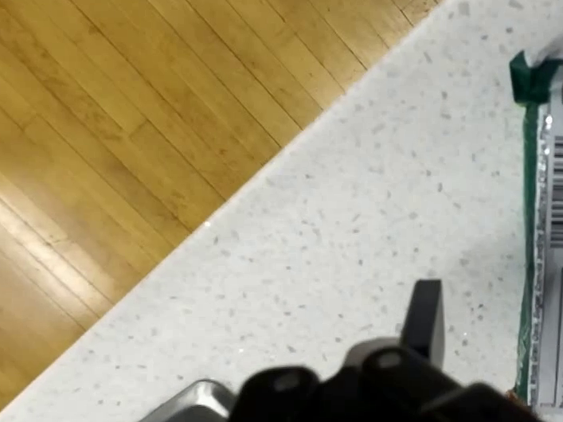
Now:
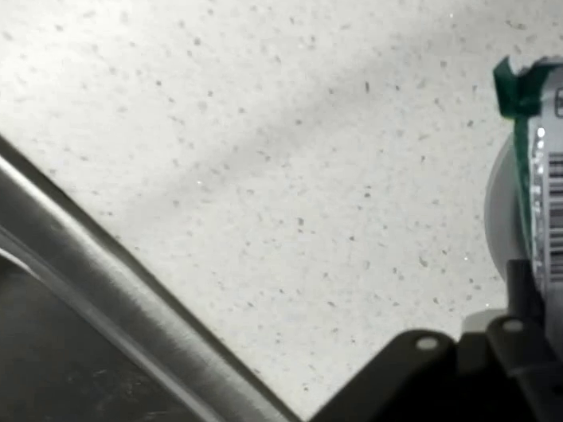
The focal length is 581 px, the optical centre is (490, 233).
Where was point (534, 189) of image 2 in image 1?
moved
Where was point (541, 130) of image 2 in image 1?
moved
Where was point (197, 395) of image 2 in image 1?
out of view
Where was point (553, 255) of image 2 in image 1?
moved
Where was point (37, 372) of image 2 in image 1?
out of view
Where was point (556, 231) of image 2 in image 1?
moved
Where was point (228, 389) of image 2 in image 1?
out of view
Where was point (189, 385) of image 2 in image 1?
out of view
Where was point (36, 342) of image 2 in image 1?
out of view
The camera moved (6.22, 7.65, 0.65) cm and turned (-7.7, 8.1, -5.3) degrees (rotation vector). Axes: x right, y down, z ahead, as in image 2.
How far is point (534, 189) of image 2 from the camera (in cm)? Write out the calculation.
Same point in image 1: it moved, so can't triangulate
Depth ~ 13.9 cm
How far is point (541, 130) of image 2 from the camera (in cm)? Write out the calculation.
Same point in image 1: it moved, so can't triangulate
Depth ~ 13.4 cm
